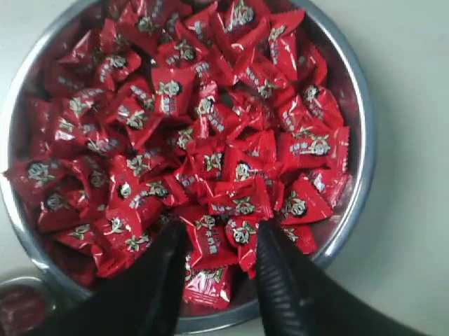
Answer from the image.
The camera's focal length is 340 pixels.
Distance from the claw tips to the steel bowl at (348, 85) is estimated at 142 mm.
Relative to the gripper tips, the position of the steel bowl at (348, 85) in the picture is higher.
